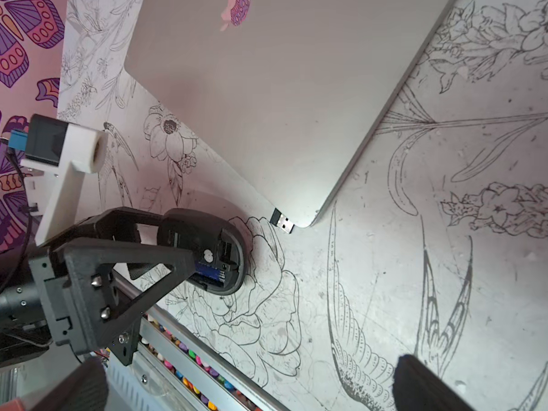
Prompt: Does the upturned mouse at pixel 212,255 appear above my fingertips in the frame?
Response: Yes.

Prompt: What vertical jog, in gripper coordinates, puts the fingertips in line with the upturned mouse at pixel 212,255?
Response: The gripper should go 2.4 in down.

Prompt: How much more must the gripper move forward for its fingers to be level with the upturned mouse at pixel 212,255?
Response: It's 5.6 in.

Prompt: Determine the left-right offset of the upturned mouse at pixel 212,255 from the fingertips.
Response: Looks like 1.2 in left.

